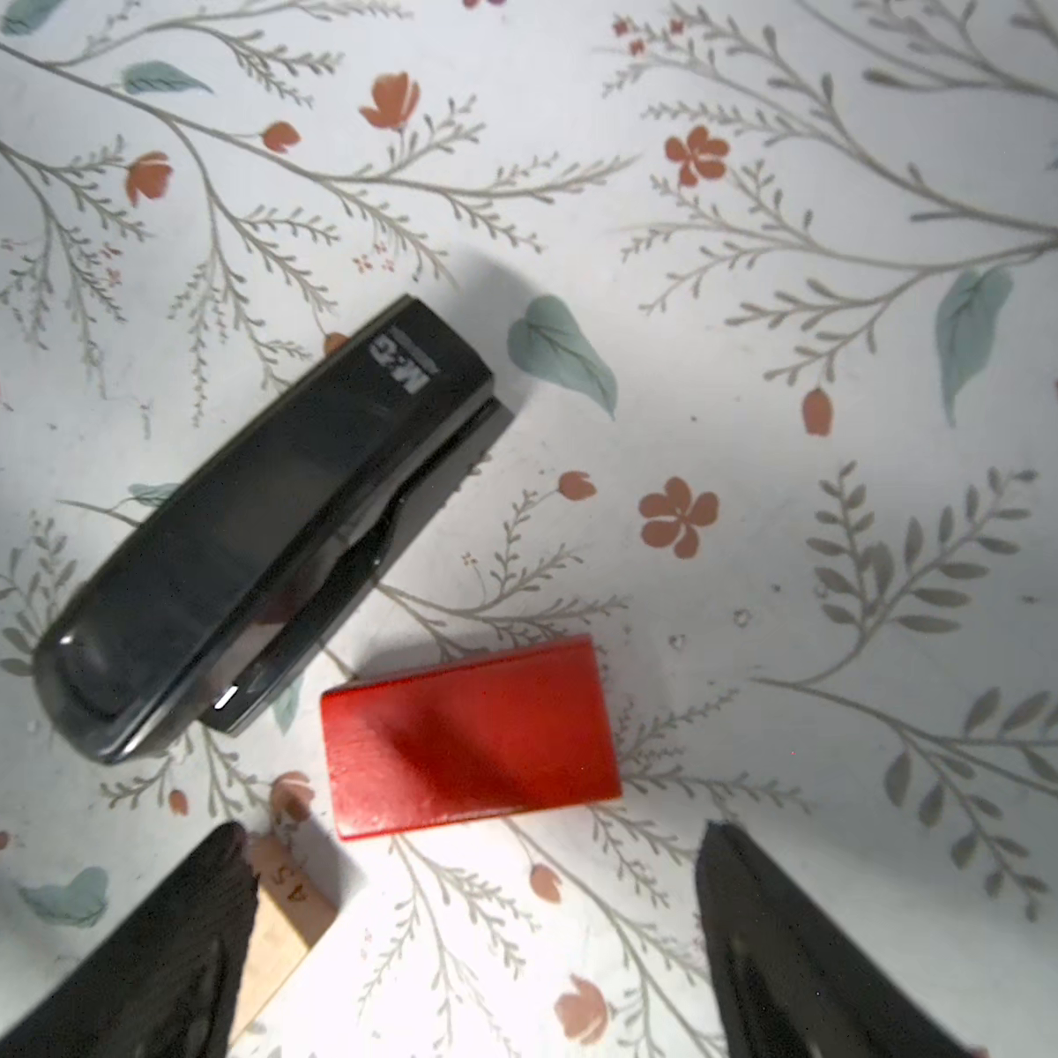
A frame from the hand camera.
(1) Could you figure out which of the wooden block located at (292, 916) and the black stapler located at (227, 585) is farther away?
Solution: wooden block
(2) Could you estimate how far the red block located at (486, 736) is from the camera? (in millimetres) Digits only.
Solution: 120
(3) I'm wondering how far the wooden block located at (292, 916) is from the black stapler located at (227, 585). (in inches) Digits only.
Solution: 2.8
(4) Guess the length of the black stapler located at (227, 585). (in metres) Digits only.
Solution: 0.097
